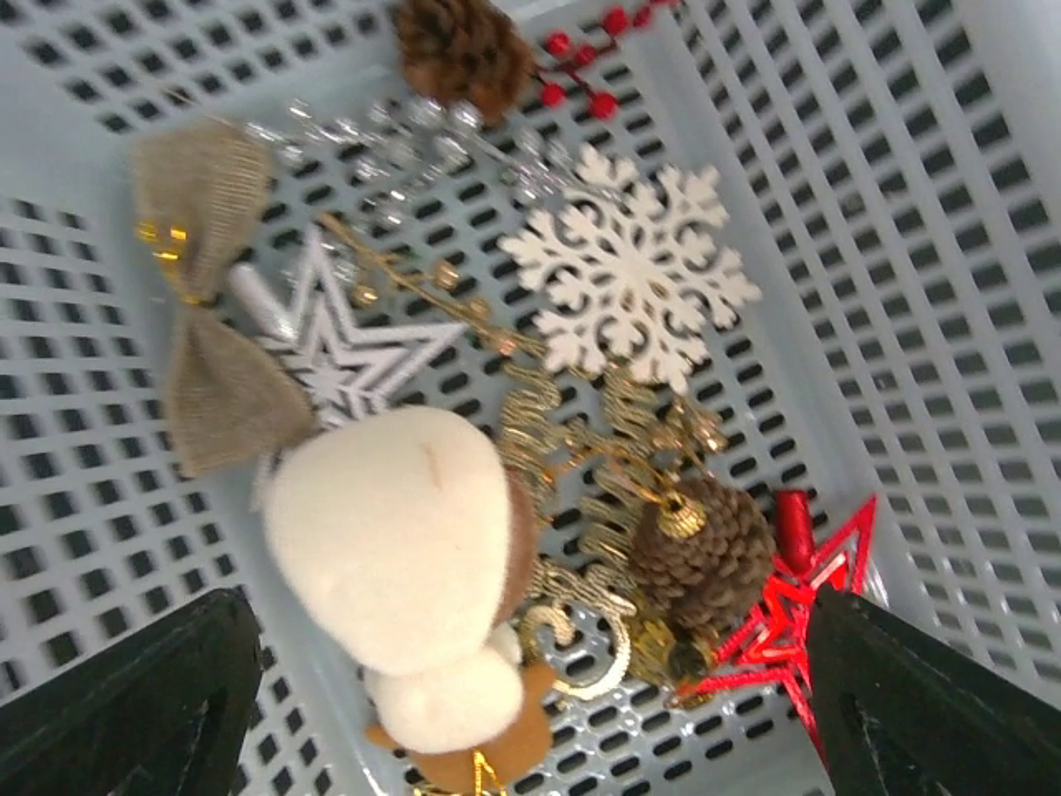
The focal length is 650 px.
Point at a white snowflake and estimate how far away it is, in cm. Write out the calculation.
Pixel: (632, 269)
Edges: (500, 246), (758, 290)
Apparent span = sqrt((758 - 500)**2 + (290 - 246)**2) = 262 px
True span ~ 8.9 cm
Distance from the camera = focal length * true span / apparent span = 650 * 8.9 / 262 = 22.1 cm
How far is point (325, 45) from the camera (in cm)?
20.3
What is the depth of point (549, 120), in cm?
22.2
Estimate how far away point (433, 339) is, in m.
0.20
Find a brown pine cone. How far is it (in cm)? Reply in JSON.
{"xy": [466, 50], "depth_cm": 18.6}
